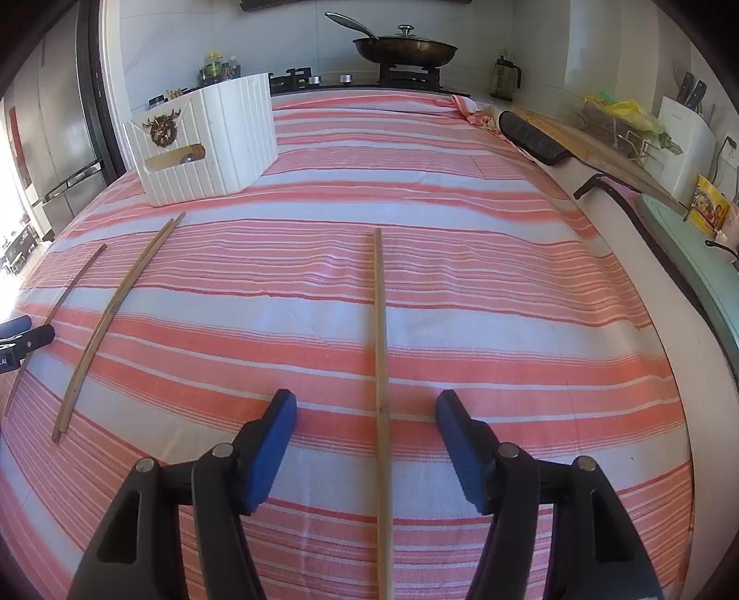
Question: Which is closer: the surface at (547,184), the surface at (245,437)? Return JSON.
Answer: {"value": "surface at (245,437)"}

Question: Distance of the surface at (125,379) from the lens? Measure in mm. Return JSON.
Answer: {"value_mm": 122}

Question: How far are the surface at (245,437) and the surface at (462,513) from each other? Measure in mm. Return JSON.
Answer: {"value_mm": 88}

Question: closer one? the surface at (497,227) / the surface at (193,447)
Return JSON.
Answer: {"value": "surface at (193,447)"}

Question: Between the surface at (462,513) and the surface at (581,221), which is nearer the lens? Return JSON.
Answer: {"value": "surface at (462,513)"}

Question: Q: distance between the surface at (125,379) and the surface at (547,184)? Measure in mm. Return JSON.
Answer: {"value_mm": 457}

